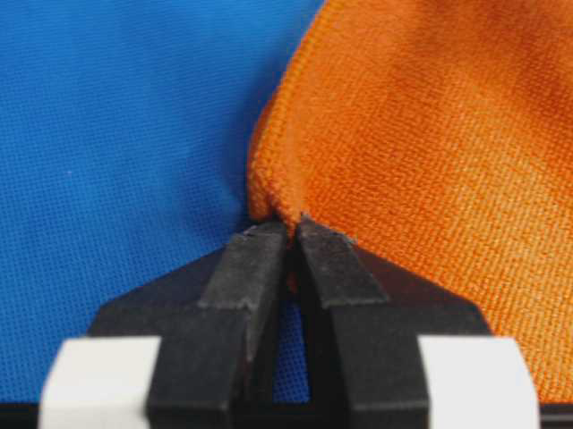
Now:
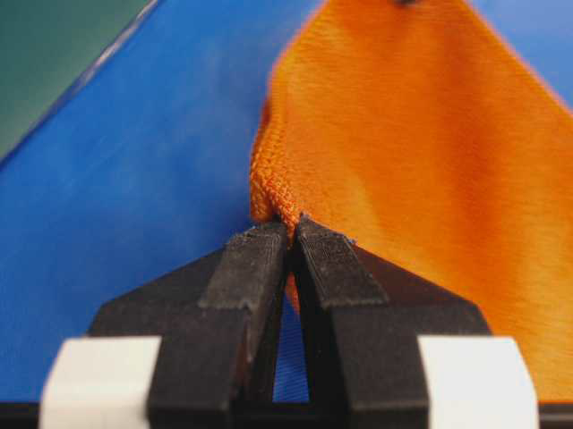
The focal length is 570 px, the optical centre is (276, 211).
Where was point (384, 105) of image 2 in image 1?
out of view
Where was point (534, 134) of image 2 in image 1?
out of view
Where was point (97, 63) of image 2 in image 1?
out of view
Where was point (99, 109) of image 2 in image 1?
out of view
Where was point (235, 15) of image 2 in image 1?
out of view
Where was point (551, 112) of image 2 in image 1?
out of view
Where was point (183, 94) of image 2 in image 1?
out of view
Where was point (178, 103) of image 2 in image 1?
out of view
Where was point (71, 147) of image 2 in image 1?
out of view
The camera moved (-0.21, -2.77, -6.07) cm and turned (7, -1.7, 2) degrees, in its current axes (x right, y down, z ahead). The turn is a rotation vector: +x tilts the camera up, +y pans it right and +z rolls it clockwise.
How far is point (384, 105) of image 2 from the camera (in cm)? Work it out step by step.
In image 1: out of view, so can't triangulate
Estimated depth: about 24.9 cm
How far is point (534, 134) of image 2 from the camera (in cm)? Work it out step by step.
In image 1: out of view, so can't triangulate
Estimated depth: about 24.5 cm
